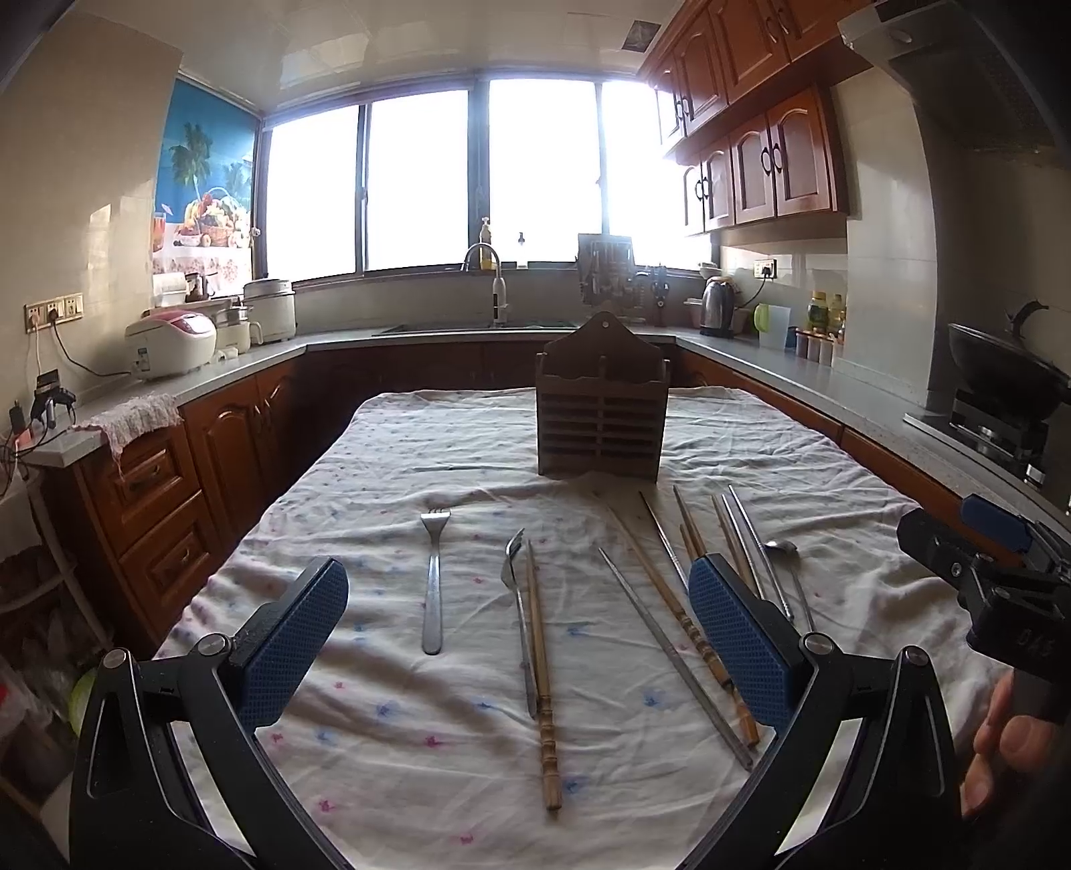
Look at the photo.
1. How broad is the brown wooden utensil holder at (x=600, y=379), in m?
about 0.143 meters
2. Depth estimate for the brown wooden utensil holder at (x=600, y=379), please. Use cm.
about 43.2 centimeters
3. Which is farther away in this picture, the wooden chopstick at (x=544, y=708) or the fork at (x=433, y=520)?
the fork
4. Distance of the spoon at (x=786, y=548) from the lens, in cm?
about 30.4 centimeters
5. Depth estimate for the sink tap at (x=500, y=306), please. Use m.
about 1.787 meters
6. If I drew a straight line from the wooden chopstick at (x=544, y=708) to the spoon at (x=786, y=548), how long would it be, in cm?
about 25.8 centimeters
